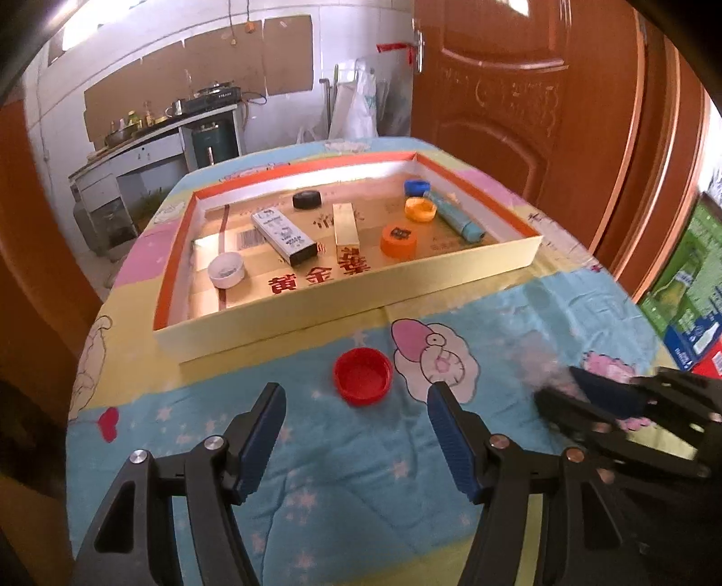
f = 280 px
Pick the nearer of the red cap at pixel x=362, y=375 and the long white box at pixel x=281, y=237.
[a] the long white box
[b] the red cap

b

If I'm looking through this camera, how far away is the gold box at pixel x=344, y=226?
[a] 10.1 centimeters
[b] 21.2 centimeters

b

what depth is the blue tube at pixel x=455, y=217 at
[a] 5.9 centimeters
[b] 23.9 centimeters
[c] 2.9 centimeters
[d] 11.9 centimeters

b

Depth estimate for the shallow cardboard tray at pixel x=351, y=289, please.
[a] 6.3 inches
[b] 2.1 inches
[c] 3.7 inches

a

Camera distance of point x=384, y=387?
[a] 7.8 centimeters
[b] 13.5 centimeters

b

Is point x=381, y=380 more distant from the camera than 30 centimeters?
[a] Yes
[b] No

b

